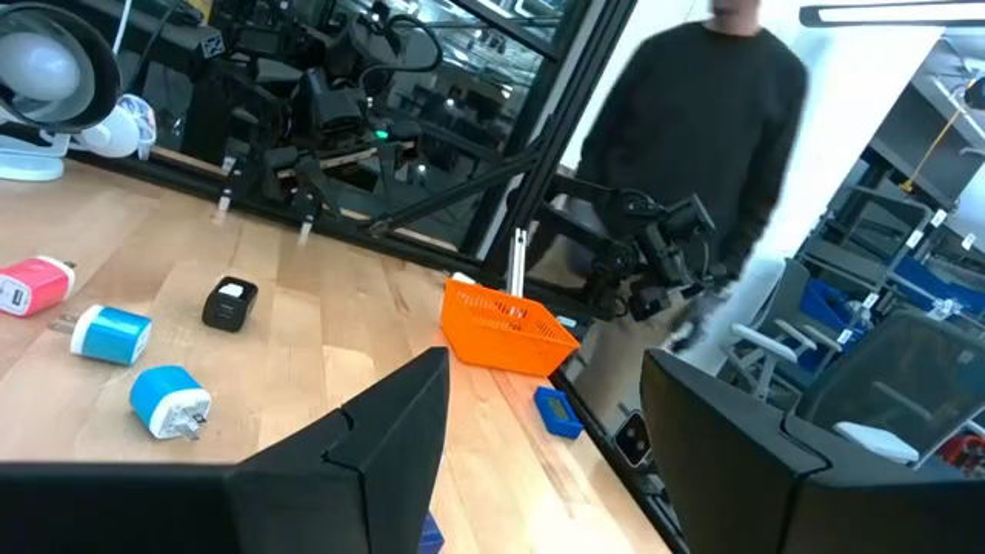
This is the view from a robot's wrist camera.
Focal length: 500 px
[request] What's the left/right, up/down, in/out move that gets the jaws onto the blue rectangle seen at column 562, row 425, in cm? Roughly is fine.
[reply] right 6 cm, then down 26 cm, then forward 33 cm
